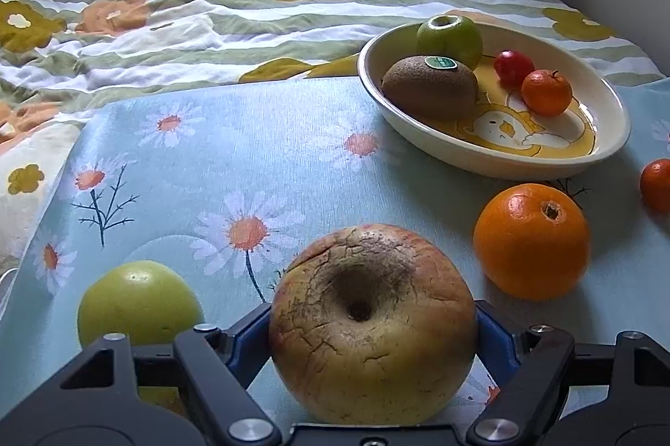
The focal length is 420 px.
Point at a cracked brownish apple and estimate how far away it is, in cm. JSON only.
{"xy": [372, 321], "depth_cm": 11.6}
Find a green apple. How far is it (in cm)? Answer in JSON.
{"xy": [453, 36], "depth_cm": 28.2}
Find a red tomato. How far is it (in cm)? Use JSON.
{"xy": [512, 66], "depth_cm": 30.4}
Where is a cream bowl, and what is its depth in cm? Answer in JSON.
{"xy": [599, 106], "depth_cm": 28.4}
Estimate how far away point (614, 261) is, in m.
0.210
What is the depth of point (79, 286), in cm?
18.2
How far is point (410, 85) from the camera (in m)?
0.258
